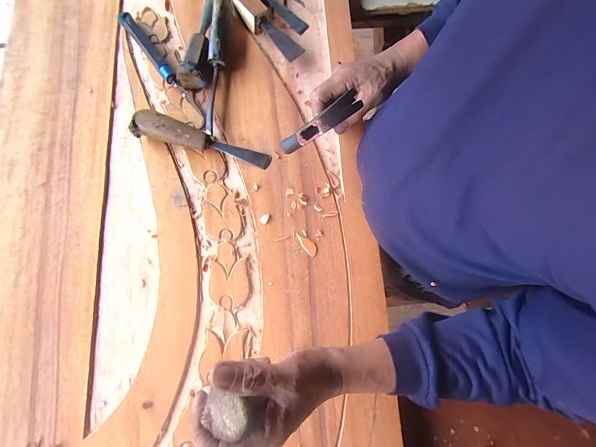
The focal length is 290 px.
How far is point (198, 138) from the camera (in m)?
0.43
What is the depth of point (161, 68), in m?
0.47
